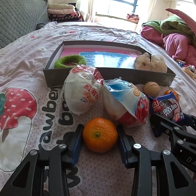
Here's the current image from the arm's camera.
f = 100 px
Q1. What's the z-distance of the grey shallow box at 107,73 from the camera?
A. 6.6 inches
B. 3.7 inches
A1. A

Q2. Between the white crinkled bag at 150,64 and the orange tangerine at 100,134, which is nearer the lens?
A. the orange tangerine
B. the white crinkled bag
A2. A

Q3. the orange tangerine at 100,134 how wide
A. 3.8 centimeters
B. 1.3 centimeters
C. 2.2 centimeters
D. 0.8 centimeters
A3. A

